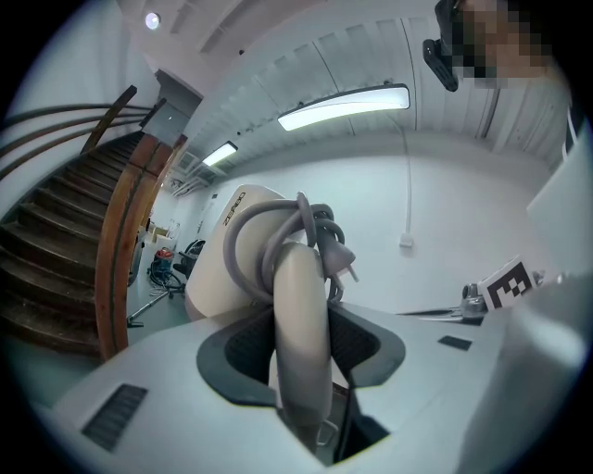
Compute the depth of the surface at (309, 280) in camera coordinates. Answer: Roughly 8.4 centimeters.
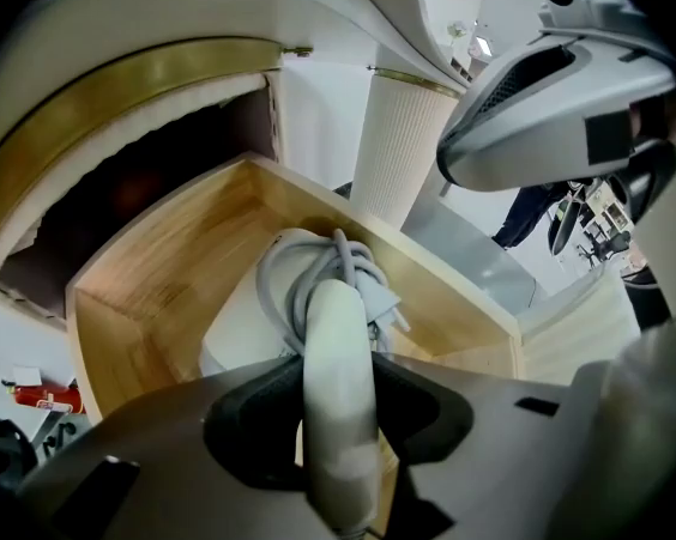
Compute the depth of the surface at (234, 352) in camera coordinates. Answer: Roughly 8.3 centimeters.
